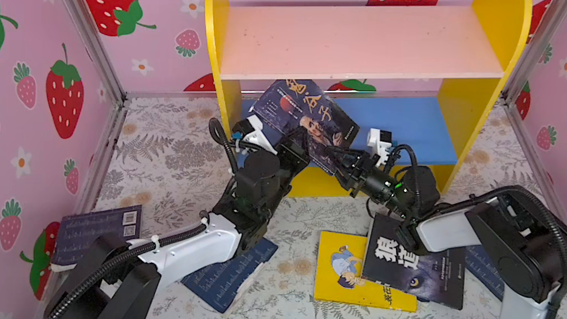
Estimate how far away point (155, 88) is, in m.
1.27
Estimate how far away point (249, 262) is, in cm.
90.3
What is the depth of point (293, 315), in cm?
84.4
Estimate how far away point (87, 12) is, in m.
1.05
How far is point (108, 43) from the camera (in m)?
1.13
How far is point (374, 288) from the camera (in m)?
0.85
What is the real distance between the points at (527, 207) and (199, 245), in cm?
44.6
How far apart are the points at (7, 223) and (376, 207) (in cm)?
78.2
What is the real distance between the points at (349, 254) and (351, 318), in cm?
12.8
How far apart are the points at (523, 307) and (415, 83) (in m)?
0.80
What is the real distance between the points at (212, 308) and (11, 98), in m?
0.59
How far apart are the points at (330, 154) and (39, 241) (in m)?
0.66
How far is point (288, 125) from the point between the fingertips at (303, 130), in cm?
3.6
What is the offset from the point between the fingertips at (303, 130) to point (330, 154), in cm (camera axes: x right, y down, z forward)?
5.5, 4.9, 0.0
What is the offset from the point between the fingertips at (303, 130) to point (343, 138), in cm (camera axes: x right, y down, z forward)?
8.6, 1.8, 4.1
